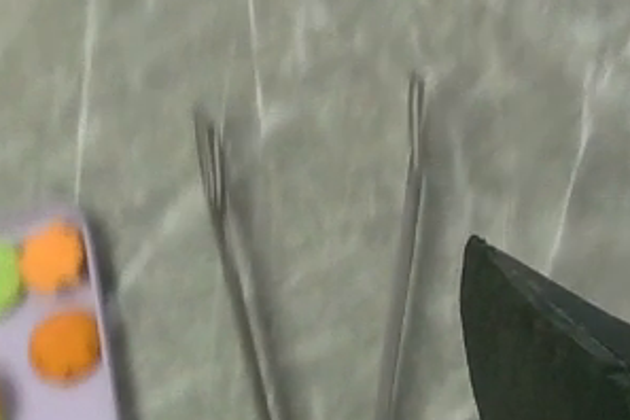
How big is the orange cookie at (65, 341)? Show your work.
Physical size: about 3.9 cm
Edges: (65, 312), (65, 385)
Size in pixels = 385 - 312 = 73 px
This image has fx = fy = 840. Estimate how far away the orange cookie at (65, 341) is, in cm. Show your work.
Depth = focal length * physical size / size in pixels = 840 * 3.9 / 73 = 44.9 cm
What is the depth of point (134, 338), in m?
0.452
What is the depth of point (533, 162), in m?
0.419
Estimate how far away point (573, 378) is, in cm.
9.6
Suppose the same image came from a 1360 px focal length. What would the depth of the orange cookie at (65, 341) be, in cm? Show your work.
Depth = focal length * physical size / size in pixels = 1360 * 3.9 / 73 = 72.7 cm
